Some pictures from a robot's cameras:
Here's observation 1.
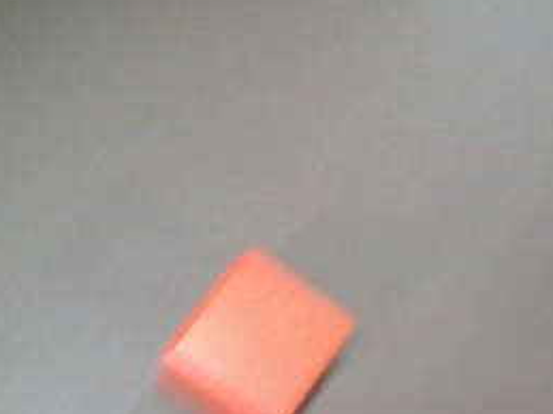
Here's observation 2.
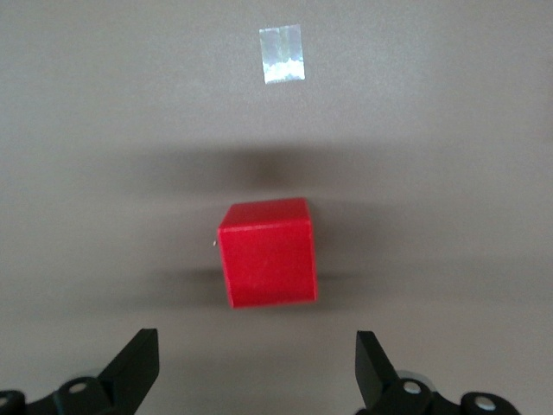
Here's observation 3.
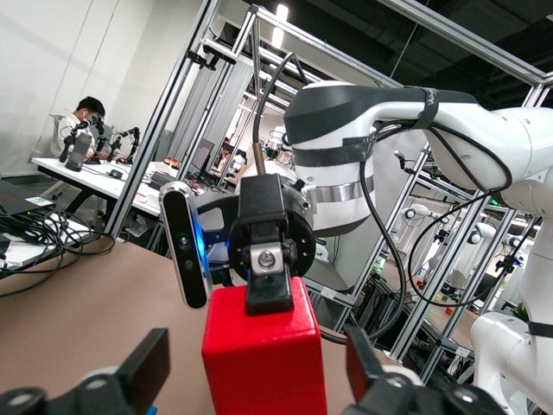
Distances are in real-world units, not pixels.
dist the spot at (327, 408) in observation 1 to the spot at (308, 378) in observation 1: 0.04 m
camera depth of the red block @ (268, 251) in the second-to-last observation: 0.18 m
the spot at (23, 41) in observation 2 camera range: 0.20 m
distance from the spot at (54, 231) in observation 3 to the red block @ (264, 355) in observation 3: 1.05 m
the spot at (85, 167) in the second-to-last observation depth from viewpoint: 0.22 m
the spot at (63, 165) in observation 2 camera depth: 0.22 m
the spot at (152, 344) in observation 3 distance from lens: 0.13 m
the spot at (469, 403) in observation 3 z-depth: 0.09 m
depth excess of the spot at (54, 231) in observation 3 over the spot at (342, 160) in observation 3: 0.58 m
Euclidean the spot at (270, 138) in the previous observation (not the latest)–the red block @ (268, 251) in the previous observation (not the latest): 0.07 m
